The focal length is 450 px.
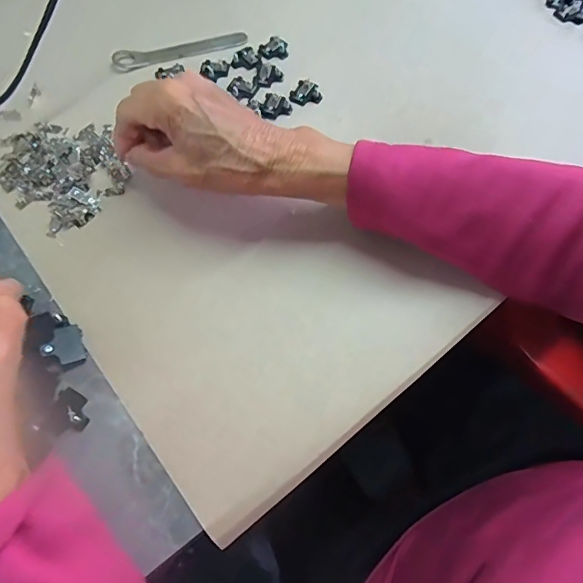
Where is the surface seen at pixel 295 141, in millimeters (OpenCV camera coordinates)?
(3, -89, 266)

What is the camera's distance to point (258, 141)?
0.856 feet

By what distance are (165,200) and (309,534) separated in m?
0.343

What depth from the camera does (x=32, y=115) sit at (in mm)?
363

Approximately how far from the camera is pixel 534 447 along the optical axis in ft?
1.416

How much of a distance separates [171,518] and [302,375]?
0.105m

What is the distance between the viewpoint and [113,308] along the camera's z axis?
11.57 inches

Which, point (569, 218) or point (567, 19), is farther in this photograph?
point (567, 19)

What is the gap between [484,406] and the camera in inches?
18.00

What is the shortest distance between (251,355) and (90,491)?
113 mm

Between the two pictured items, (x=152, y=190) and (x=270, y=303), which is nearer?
(x=270, y=303)

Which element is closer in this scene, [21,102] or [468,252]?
[468,252]

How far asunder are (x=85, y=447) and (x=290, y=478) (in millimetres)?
117

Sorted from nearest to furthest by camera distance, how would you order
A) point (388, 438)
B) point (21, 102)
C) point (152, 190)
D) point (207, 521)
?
point (207, 521) → point (152, 190) → point (21, 102) → point (388, 438)

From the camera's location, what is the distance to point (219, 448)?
24.8 centimetres

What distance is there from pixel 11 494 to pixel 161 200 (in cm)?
21.2

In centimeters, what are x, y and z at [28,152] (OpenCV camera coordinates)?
(-20.2, -10.6, 34.4)

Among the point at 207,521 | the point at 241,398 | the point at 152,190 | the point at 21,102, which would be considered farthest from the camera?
the point at 21,102

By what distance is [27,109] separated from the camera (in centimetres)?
36.5

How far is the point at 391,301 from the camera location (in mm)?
287

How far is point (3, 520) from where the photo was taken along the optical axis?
0.544ft

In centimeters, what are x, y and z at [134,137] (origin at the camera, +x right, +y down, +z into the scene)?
(-10.3, -10.1, 29.5)

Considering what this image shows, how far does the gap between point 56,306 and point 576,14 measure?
1.600 feet
